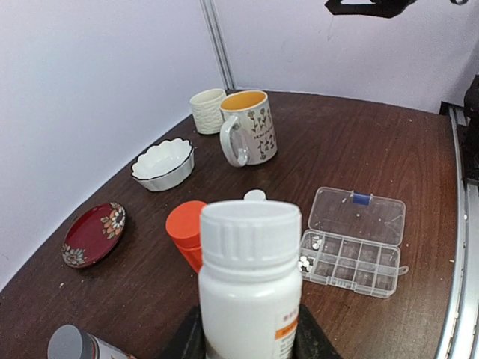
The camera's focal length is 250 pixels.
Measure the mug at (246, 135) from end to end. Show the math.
Real span ≈ 13.9 cm
Edge pixels: (238, 93), (253, 164)
Apparent span = √((253 − 238)² + (164 − 93)²) = 73 px
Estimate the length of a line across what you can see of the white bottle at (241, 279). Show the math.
Real span ≈ 3.0 cm
Edge pixels: (198, 279), (301, 279)
Apparent span = 301 − 198 = 103 px
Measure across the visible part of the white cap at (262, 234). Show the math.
Real span ≈ 2.7 cm
Edge pixels: (200, 234), (300, 234)
Apparent span = 300 − 200 = 100 px
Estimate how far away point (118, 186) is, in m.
0.54
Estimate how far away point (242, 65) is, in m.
0.81
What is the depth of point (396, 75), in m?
0.54
